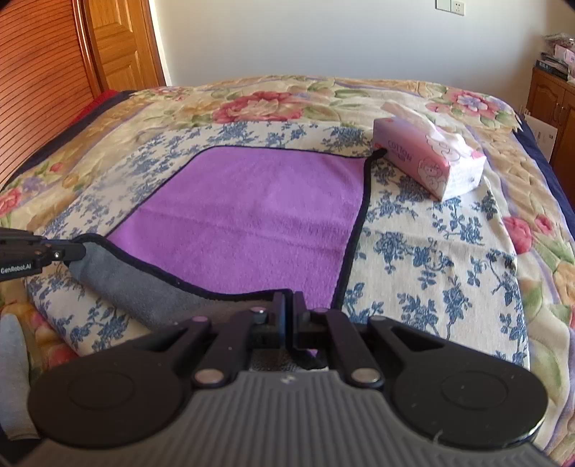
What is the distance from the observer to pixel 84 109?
2.353ft

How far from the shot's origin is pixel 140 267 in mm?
213

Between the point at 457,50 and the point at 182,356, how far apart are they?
174.5 centimetres

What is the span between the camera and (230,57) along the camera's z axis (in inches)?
58.28

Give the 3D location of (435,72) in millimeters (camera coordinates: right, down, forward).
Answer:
(854, -953, 1162)

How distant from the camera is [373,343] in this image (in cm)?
7.7

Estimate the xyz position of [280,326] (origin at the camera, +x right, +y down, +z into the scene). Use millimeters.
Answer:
(-3, 33, 93)

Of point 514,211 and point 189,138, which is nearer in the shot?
point 514,211

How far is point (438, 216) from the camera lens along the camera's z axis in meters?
0.281

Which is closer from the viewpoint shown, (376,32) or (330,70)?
(376,32)

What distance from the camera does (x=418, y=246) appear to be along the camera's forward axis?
0.245 metres

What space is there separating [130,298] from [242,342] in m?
0.173

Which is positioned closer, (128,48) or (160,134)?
(160,134)

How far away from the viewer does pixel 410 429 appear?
0.120 ft

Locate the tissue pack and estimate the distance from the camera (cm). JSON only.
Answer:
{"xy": [427, 162], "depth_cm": 29.2}

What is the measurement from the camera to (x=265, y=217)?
0.951ft

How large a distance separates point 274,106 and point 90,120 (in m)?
0.675

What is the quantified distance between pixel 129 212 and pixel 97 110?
0.753m
